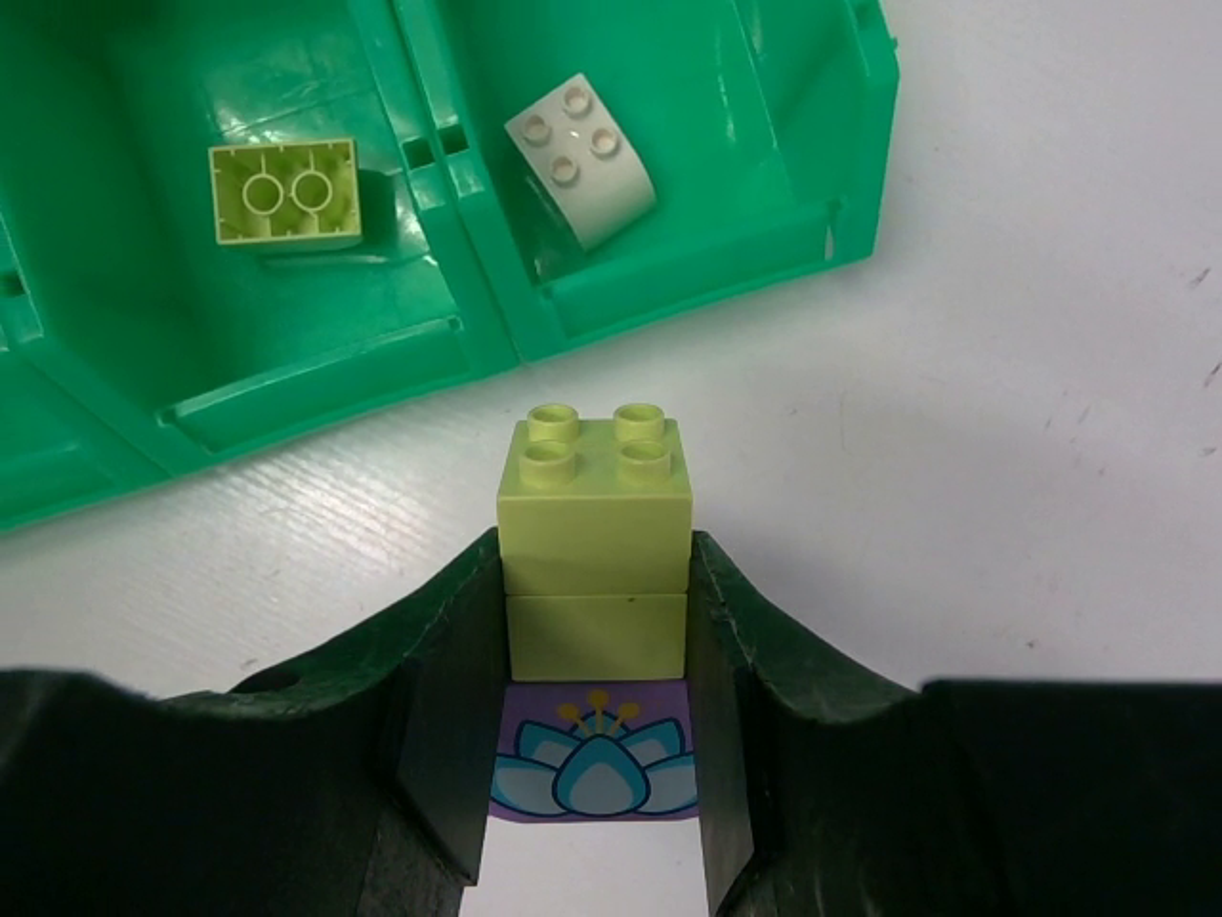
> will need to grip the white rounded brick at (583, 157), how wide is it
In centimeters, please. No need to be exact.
~3 cm.
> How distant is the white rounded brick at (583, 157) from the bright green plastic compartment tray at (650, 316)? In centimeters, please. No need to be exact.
~6 cm.
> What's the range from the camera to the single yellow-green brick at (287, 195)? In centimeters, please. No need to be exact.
~25 cm.
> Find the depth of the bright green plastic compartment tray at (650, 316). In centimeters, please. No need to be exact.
~24 cm.
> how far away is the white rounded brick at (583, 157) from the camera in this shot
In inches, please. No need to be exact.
~10 in.
